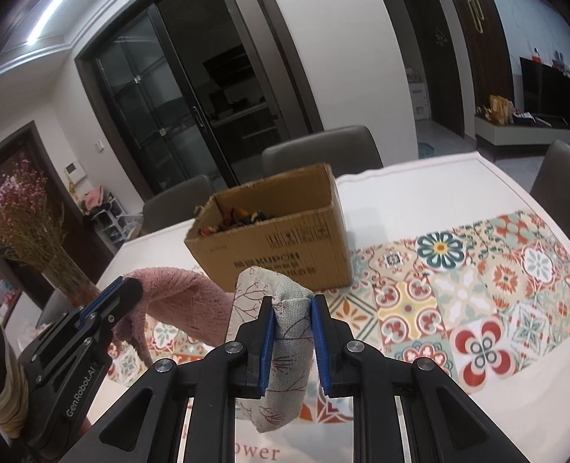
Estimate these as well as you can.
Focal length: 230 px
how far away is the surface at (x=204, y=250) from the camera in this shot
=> ~13.2 inches
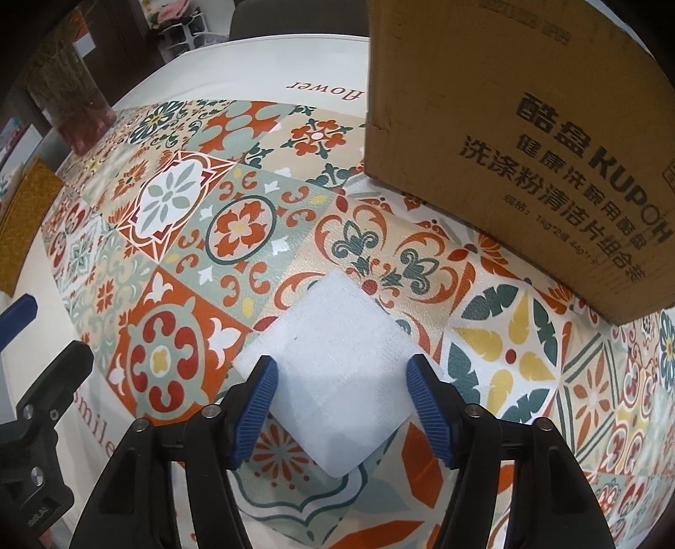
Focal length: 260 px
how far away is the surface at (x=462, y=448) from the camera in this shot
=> ~2.4 inches
